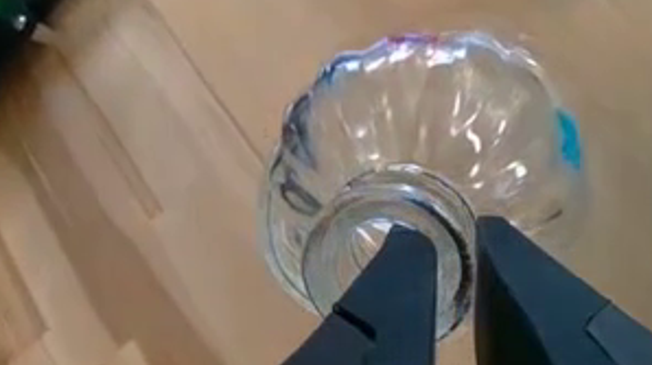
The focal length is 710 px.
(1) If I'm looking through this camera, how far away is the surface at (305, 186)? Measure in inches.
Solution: 5.3 in.
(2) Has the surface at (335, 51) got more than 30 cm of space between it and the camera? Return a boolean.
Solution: False
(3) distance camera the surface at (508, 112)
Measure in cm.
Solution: 12.4 cm.
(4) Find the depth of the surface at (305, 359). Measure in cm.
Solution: 6.6 cm.
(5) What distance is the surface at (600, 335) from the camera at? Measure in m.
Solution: 0.069 m.
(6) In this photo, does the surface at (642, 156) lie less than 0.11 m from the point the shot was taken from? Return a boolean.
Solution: False
